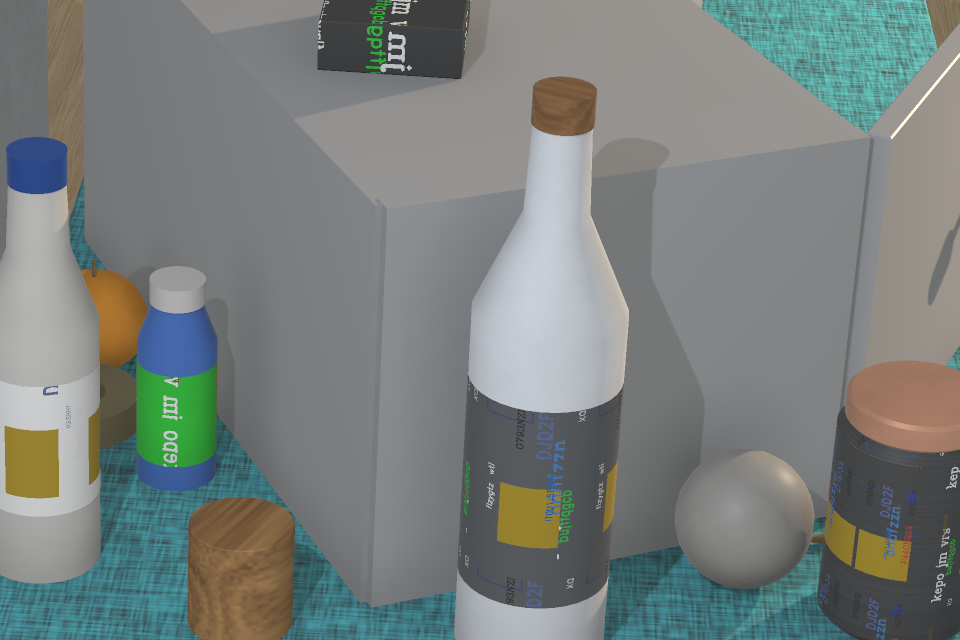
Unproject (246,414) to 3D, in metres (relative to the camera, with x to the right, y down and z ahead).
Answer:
(-0.129, 0.052, 1.788)

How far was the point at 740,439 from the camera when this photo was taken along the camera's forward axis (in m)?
1.718

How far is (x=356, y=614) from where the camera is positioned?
1.658m

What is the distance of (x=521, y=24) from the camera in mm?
1778

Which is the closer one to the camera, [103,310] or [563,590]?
[563,590]

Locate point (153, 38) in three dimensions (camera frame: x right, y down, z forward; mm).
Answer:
(-185, -159, 1838)

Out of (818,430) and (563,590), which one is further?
(818,430)

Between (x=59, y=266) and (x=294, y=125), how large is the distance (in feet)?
0.466

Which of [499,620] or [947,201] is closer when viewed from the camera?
[499,620]

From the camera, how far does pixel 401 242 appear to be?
1572mm

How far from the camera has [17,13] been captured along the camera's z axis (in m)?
3.328

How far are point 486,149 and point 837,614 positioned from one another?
0.297 metres

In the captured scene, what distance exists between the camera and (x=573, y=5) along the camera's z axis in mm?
1807

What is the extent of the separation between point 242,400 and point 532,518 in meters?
0.273

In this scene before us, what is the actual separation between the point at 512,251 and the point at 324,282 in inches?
5.63

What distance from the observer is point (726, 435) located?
1.713 metres

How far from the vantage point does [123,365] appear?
1.882 m
